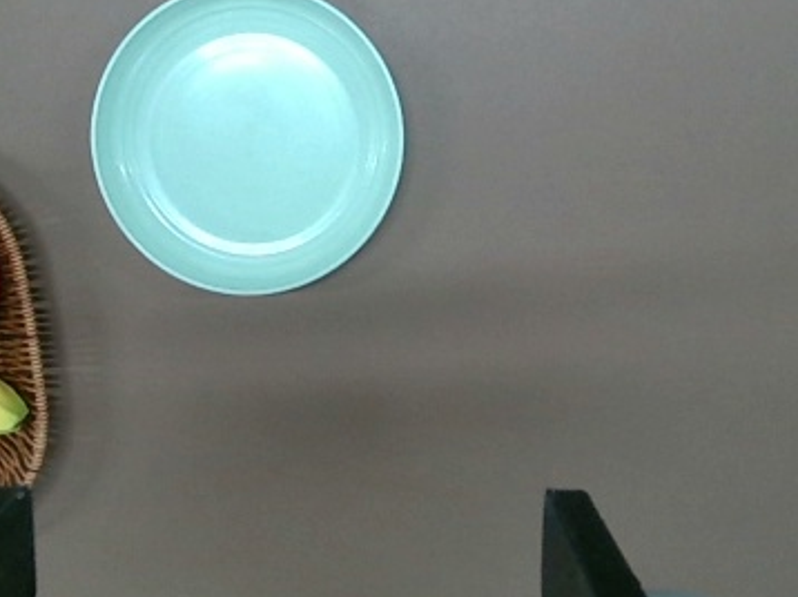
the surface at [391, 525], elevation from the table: 0.000 m
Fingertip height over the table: 0.407 m
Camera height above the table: 0.564 m
